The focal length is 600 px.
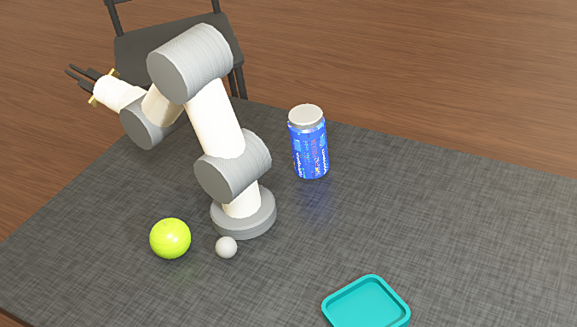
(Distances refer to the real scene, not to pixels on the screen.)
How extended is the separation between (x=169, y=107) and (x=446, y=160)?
1.859 feet

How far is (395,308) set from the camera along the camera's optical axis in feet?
3.183

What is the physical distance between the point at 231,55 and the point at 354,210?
386 millimetres

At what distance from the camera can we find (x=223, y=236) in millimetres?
1131

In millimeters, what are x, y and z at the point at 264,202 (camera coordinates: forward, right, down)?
(1143, -46, 75)

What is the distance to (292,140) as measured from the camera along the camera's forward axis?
1.175 metres

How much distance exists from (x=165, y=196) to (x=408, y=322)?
22.14 inches

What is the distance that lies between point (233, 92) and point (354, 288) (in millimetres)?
1651

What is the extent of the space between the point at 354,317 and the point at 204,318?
0.816 feet

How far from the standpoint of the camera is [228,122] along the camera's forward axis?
1.012 m

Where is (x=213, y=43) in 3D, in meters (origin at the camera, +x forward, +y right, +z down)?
(0.955, -0.121, -0.193)

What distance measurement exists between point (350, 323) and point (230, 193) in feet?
0.963

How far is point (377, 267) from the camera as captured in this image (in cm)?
104.0

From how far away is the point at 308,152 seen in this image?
117.5 centimetres

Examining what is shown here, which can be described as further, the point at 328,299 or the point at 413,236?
the point at 413,236

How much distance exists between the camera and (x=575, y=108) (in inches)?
91.99

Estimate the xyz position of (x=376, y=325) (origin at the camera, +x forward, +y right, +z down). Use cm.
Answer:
(95.1, 13.8, 25.5)

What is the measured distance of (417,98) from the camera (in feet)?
8.219

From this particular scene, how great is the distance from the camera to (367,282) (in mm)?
1014
